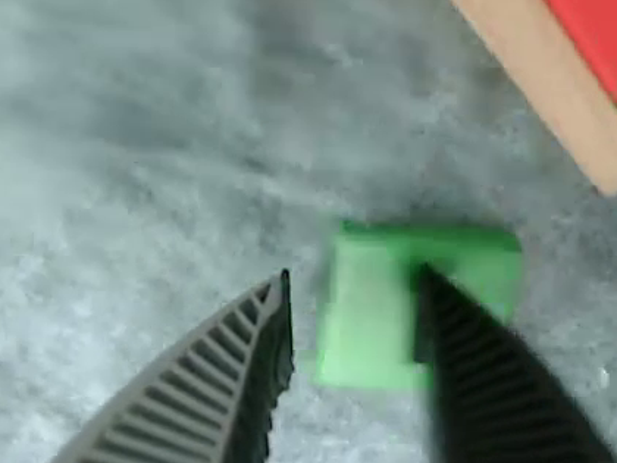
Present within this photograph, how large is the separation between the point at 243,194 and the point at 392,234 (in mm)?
28

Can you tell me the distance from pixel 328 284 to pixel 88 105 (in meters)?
0.054

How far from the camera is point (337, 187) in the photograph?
118 millimetres

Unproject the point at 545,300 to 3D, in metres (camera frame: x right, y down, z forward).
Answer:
(0.049, 0.014, 0.134)

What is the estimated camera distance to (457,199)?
120 millimetres

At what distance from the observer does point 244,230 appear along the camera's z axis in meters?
0.122

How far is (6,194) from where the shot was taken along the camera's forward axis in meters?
0.117

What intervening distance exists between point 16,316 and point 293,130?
6.5cm

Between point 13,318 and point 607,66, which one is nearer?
point 607,66

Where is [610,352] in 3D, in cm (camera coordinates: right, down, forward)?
(6.6, 2.7, 14.3)

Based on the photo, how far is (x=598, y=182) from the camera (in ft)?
0.358

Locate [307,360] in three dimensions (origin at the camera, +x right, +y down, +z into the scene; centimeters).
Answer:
(0.0, 2.7, 14.1)

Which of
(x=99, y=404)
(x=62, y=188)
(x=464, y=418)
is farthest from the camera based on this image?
(x=99, y=404)

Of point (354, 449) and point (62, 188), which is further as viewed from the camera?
point (354, 449)

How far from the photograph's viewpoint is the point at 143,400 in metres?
0.096

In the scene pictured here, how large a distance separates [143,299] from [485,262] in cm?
6.5

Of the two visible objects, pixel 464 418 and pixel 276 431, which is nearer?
pixel 464 418

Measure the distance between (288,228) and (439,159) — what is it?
3.0 centimetres

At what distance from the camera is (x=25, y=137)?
0.111m

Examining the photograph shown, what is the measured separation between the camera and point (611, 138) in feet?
0.340

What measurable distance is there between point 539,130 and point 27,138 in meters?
0.086

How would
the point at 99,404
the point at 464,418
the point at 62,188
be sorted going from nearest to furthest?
the point at 464,418 < the point at 62,188 < the point at 99,404

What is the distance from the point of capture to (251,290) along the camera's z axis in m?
0.118
